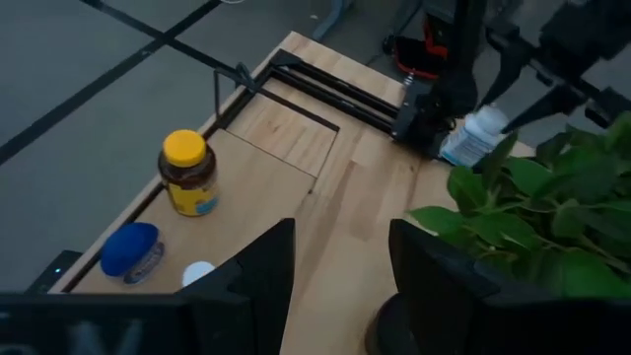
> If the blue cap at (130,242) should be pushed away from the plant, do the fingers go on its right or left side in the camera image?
right
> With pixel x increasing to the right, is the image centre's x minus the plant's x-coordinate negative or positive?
negative
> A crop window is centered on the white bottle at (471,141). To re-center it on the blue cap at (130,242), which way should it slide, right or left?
left
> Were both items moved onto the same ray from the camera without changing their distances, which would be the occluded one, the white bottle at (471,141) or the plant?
the white bottle
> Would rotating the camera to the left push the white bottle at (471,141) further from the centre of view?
yes
